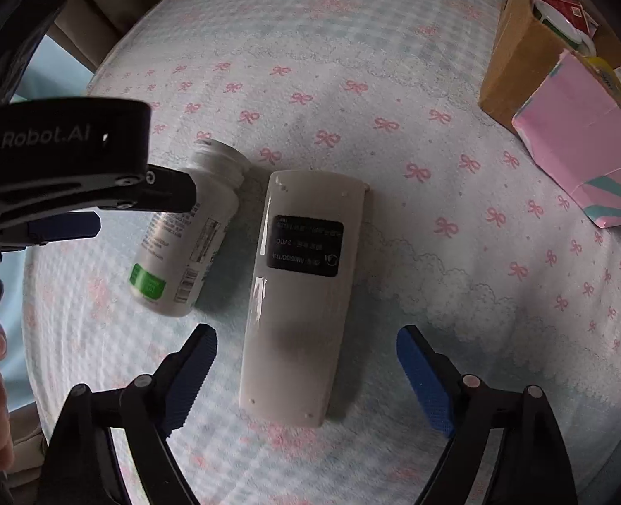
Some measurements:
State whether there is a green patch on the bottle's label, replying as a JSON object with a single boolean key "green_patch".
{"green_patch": true}

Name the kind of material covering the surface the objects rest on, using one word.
Fabric

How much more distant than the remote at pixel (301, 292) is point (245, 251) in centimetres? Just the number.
2.4

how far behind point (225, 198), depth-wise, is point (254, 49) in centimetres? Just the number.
3.1

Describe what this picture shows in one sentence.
Black robotic gripper jaws with blue pads reach toward a white remote-like device lying beside a white bottle on a patterned cloth, with a box of items at the upper right.

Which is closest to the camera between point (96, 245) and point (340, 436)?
point (340, 436)

